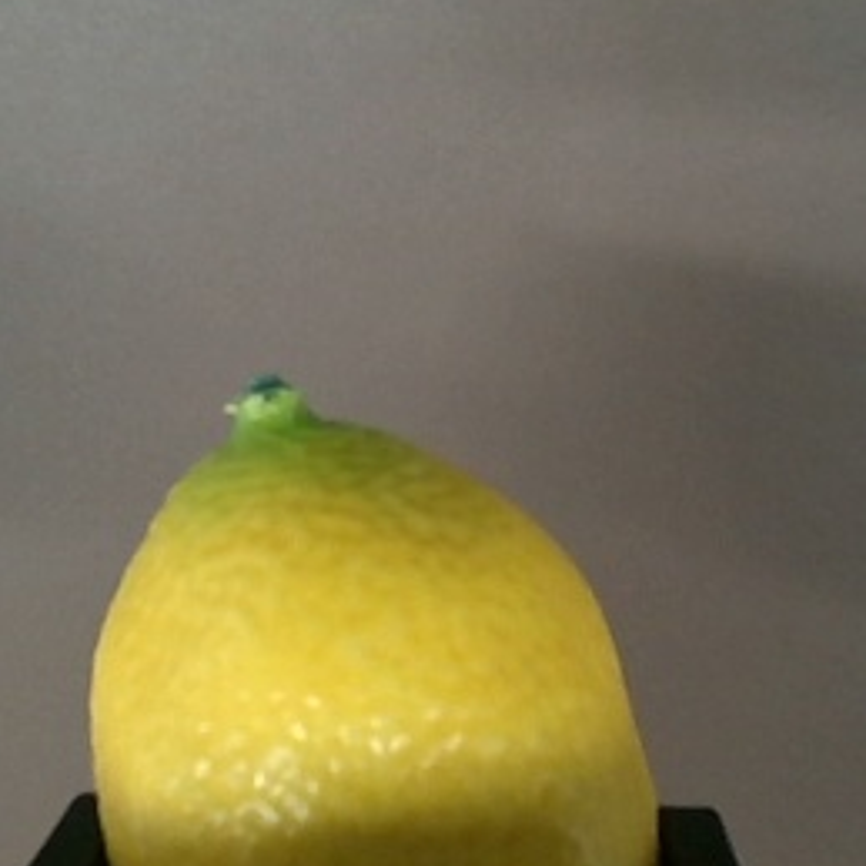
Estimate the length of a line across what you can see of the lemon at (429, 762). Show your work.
True size ≈ 6.0 cm
Opposite edges: (107, 851), (626, 708)
Size in the image = √((626 − 107)² + (851 − 708)²) = 538 px
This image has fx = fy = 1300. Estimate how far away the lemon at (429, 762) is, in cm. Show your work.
Distance from the camera = focal length × true size ÷ size in the image = 1300 × 6.0 ÷ 538 = 14.5 cm
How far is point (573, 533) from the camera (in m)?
0.336
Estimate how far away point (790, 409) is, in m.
0.324
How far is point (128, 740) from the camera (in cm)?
14.2
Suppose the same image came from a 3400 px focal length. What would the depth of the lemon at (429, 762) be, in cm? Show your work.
Distance from the camera = focal length × true size ÷ size in the image = 3400 × 6.0 ÷ 538 = 37.9 cm
